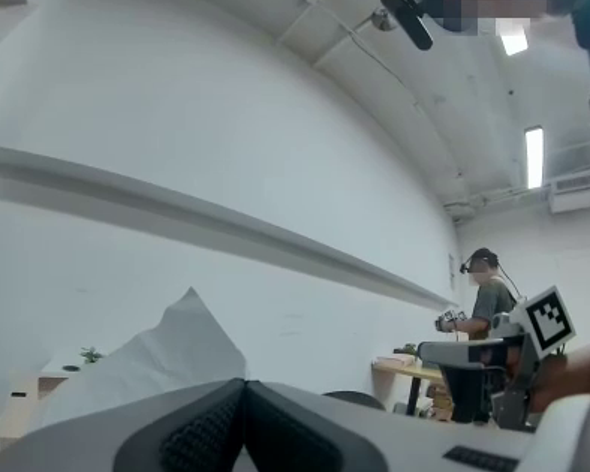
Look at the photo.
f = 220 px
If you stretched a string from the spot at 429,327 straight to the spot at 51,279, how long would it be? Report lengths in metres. 3.66m
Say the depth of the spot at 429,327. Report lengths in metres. 2.77m
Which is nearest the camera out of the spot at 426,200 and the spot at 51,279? the spot at 51,279
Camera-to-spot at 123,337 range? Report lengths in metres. 0.65m
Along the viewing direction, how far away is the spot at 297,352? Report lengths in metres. 1.21m
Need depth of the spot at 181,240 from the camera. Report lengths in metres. 0.91m
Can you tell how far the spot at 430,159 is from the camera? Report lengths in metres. 2.87m
